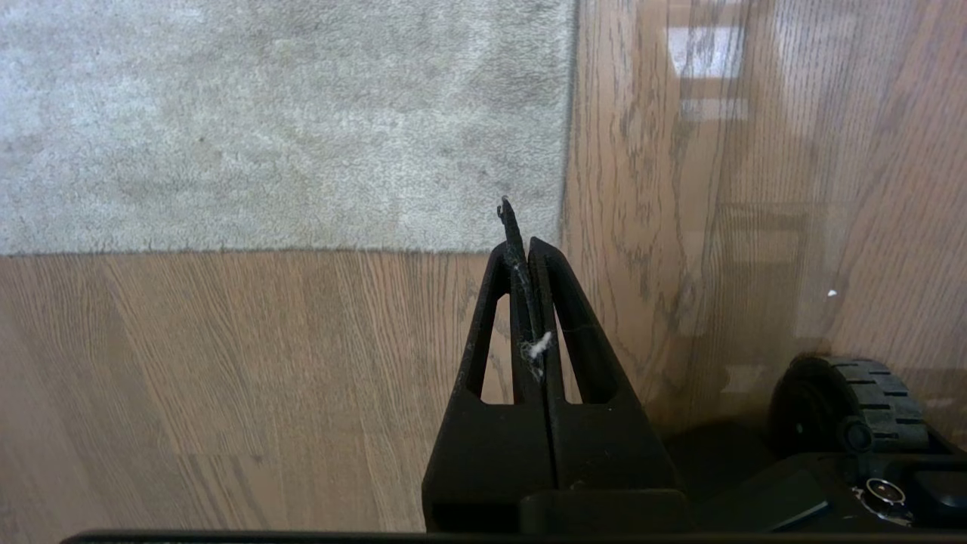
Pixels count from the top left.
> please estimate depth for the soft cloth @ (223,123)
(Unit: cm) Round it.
45 centimeters
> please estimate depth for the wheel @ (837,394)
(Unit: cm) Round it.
45 centimeters
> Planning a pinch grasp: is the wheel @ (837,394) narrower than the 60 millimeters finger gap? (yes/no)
no
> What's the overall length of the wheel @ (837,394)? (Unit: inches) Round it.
5 inches
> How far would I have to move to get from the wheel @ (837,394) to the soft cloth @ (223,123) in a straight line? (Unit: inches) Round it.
24 inches
